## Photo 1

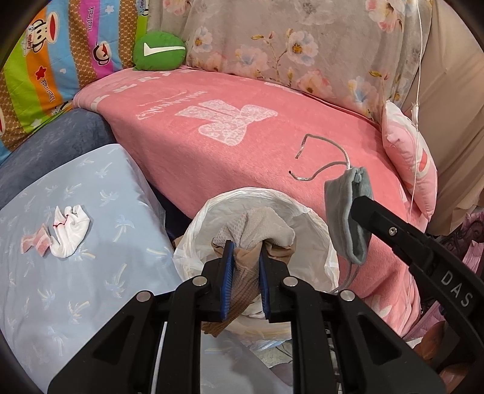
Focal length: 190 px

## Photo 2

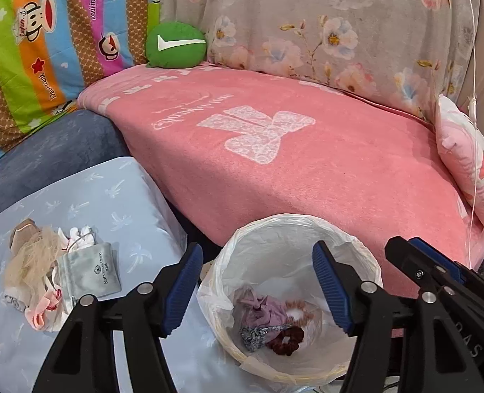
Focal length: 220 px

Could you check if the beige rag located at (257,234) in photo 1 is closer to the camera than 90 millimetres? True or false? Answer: False.
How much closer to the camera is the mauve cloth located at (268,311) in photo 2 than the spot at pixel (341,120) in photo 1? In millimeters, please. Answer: 228 millimetres.
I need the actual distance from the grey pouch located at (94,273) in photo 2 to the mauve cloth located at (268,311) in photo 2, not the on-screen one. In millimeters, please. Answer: 321 millimetres.
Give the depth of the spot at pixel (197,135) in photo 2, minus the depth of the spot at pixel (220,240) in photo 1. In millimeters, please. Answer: 311 millimetres.
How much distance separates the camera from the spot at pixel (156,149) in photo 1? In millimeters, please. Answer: 430 millimetres.
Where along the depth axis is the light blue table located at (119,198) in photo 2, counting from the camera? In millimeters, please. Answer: 368 millimetres.
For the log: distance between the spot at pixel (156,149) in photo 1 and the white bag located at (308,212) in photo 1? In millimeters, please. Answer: 392 millimetres.
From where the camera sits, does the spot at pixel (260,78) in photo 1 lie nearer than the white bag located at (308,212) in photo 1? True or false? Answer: False.
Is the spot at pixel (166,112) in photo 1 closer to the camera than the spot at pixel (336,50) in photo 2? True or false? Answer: True.
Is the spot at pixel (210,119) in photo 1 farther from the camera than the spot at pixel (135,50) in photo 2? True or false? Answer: False.
